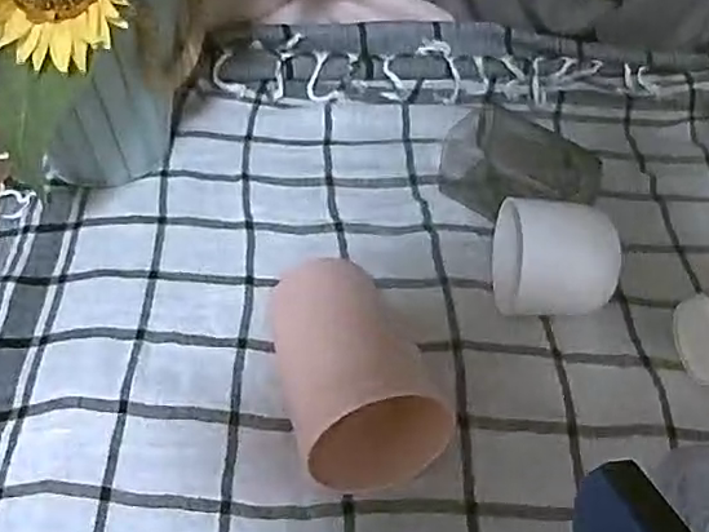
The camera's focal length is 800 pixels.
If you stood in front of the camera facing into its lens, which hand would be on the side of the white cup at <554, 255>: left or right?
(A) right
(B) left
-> B
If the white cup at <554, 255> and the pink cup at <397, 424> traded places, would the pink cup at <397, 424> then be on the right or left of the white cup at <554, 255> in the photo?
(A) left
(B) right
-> B
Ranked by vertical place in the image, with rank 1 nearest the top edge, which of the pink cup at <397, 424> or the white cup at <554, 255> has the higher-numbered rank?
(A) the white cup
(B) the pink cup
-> B
